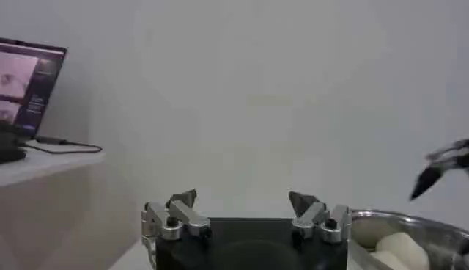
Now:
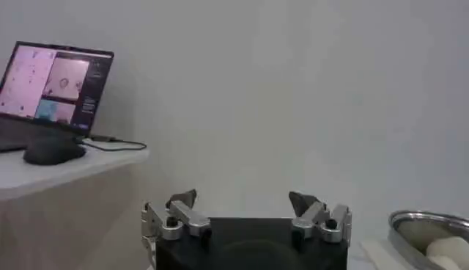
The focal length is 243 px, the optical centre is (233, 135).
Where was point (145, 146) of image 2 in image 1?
[100, 149]
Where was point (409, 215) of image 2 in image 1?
[359, 213]
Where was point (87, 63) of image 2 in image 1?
[35, 59]
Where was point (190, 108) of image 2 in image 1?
[151, 110]
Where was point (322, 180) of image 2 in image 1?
[283, 182]
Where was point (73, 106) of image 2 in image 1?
[17, 105]
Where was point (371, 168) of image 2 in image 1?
[329, 169]
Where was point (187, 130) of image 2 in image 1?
[147, 133]
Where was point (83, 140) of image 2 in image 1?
[27, 142]
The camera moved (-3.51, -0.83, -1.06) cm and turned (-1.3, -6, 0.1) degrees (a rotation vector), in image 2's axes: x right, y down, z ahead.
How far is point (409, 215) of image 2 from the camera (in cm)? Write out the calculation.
In image 1: (359, 213)
Lens distortion: small
Without the rotation = (359, 213) rotated by (1.3, 6, -0.1) degrees = (392, 211)
Parallax in x = 392 - 409 = -17 px
Pixels from centre = 392 - 233 = 159 px
Depth = (focal length * move right - pixels from centre * move ahead) / parallax = (243 * (-3.51) - 159 * (-1.06)) / (-17) = (-852.93 - (-168.54)) / (-17) = -684.39 / (-17) = 40.3 cm
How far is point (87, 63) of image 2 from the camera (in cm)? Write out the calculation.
In image 1: (35, 59)
Lens distortion: small
Without the rotation = (35, 59) rotated by (1.3, 6, -0.1) degrees = (73, 59)
Parallax in x = 73 - 87 = -14 px
Pixels from centre = 73 - 233 = -160 px
Depth = (focal length * move right - pixels from centre * move ahead) / parallax = (243 * (-3.51) - (-160) * (-1.06)) / (-14) = (-852.93 - 169.6) / (-14) = -1022.53 / (-14) = 73.0 cm
